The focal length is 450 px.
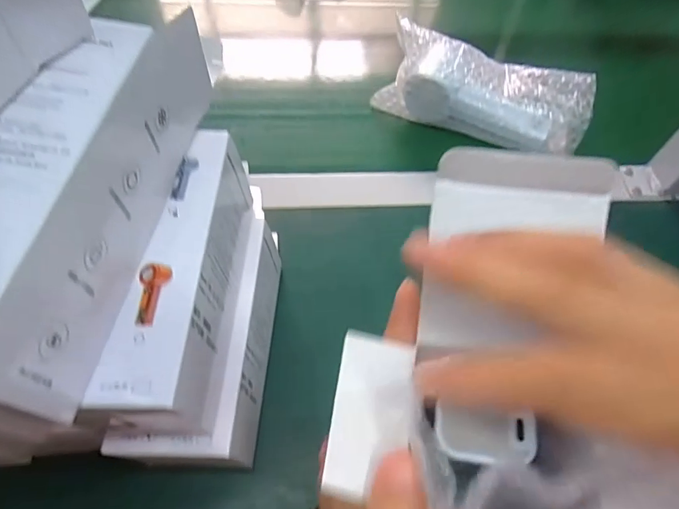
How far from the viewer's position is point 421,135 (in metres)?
0.500

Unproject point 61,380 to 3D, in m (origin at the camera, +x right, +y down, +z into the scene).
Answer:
(-0.110, 0.050, 0.184)

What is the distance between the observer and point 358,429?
176 millimetres

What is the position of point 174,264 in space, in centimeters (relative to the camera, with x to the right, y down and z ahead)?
(-8.3, 0.5, 23.3)

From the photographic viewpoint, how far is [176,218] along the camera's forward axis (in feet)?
0.808

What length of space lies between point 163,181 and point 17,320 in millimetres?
109

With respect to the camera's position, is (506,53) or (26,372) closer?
(26,372)

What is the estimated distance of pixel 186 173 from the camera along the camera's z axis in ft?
0.858

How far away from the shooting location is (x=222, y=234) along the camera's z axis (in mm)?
267

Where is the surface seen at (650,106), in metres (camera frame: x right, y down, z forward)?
(0.610, -0.289, 0.870)

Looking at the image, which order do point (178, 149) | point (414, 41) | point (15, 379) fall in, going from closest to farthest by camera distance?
point (15, 379)
point (178, 149)
point (414, 41)

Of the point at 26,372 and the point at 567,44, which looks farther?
the point at 567,44

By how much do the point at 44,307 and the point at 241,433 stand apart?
154 mm

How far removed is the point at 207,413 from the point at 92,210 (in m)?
0.139

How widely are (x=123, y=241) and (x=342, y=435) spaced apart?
0.131 m

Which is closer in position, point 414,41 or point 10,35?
point 10,35

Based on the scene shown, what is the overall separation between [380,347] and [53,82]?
17.2 centimetres

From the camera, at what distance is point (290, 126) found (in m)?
0.490

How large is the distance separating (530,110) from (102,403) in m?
0.421

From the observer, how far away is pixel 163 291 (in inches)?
8.85

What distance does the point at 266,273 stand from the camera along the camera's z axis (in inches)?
13.30

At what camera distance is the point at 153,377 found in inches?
8.04

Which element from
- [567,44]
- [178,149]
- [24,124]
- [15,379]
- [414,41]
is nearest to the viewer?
[15,379]
